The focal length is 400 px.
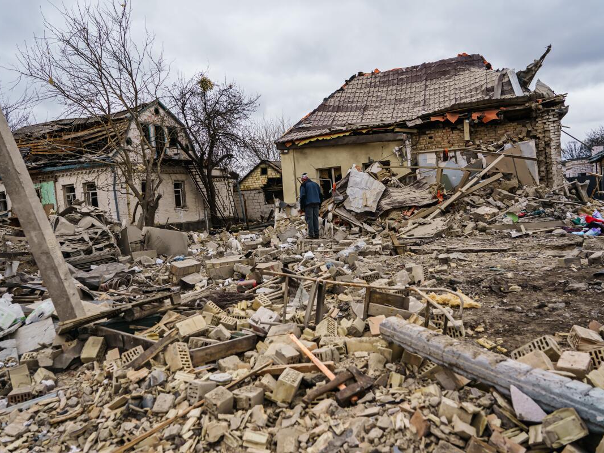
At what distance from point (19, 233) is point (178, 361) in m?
10.7

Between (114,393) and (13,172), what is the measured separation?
2989 mm

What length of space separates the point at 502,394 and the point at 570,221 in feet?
30.4

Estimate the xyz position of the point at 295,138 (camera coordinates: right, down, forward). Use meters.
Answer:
(-0.29, -3.65, 16.39)

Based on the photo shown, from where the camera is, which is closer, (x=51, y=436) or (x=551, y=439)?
(x=551, y=439)

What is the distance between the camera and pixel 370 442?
2.36 m

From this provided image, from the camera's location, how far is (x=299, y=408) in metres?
2.80

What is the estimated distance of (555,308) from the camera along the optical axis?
4502 mm

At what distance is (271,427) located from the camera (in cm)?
273

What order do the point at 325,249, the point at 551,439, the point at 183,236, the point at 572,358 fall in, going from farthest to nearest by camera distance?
the point at 183,236 → the point at 325,249 → the point at 572,358 → the point at 551,439

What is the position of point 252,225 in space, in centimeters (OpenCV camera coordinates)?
(-276, -8, 2175)

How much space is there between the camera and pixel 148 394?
3308 millimetres

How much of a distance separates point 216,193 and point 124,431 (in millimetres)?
22381

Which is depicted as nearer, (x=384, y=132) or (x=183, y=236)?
(x=183, y=236)

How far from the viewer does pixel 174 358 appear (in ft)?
12.1

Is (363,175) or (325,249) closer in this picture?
(325,249)

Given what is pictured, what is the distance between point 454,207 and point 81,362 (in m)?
10.5

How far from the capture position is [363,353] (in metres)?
3.44

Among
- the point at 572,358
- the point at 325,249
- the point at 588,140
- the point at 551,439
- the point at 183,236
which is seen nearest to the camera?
the point at 551,439

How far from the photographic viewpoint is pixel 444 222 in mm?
10693

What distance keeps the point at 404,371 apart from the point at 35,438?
2941 millimetres

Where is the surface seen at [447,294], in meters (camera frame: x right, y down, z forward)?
(1.84, 0.86, 5.09)

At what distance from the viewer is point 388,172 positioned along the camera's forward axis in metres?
13.5
